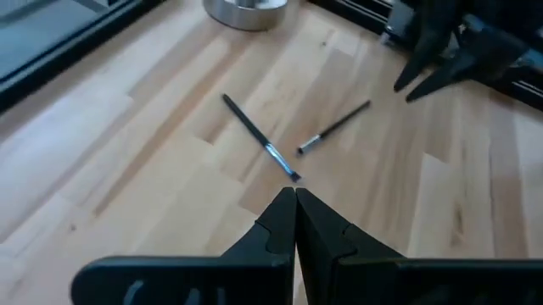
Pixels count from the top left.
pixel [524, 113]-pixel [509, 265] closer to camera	pixel [509, 265]
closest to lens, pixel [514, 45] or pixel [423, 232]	pixel [514, 45]
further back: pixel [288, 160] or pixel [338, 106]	pixel [338, 106]
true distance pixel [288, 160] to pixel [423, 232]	16.1 centimeters
